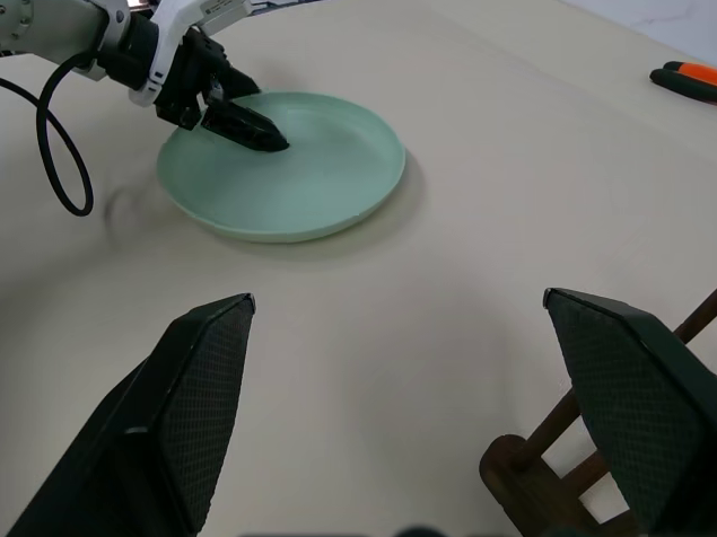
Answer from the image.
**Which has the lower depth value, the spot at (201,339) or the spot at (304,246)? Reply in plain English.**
The spot at (201,339) is closest.

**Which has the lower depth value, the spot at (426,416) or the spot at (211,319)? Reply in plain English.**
The spot at (211,319) is closest.

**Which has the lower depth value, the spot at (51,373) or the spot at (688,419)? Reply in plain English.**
The spot at (688,419) is closest.

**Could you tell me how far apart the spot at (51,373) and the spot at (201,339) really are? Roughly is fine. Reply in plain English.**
Straight line: 9 inches.

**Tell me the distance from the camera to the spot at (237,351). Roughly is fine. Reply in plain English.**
4 inches, roughly.

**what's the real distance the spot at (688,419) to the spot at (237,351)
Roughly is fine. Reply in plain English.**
My estimate is 3 inches.

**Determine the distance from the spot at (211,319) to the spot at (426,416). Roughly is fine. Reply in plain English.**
Roughly 7 inches in a straight line.

